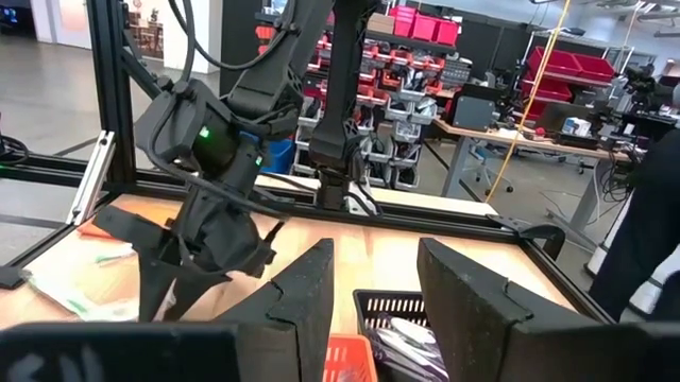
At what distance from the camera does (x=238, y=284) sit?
426mm

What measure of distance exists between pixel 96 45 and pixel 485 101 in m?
2.050

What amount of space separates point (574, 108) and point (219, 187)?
113.97 inches

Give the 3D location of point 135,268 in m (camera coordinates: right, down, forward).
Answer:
(-0.254, 0.094, 0.420)

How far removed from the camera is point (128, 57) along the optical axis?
0.494 meters

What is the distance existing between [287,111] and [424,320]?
27.8 cm

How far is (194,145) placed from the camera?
30.2cm

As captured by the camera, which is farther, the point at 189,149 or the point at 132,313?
the point at 132,313

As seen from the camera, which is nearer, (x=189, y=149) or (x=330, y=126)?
(x=189, y=149)

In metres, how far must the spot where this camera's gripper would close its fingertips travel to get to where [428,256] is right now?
0.020

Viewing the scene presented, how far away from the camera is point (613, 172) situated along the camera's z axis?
244.8 centimetres

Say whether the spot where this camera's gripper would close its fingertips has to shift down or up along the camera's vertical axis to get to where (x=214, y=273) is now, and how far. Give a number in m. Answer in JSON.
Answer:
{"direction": "down", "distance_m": 0.062}

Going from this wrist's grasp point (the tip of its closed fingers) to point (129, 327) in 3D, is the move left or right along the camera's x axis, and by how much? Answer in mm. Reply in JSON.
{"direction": "left", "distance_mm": 32}

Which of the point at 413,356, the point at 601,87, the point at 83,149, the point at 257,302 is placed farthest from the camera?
the point at 601,87

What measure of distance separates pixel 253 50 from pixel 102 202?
3381 mm

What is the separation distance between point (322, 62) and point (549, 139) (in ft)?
5.319

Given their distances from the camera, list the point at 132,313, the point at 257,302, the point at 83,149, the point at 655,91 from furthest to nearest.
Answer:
the point at 83,149, the point at 655,91, the point at 132,313, the point at 257,302

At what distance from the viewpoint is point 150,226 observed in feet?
0.999

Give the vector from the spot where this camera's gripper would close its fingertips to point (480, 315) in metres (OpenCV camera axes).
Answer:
(0.017, 0.006, -0.042)

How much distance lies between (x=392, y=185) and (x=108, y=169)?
1927 millimetres

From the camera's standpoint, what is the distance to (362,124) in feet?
7.216

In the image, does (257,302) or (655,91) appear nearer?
(257,302)

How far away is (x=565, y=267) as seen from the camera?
2.289 meters

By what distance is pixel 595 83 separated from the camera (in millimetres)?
3689

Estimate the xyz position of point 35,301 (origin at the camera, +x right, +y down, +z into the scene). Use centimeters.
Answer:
(-31.5, 11.2, 35.1)

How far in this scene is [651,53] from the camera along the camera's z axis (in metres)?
4.189

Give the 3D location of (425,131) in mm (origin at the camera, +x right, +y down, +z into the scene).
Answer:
(553, -407, 2253)
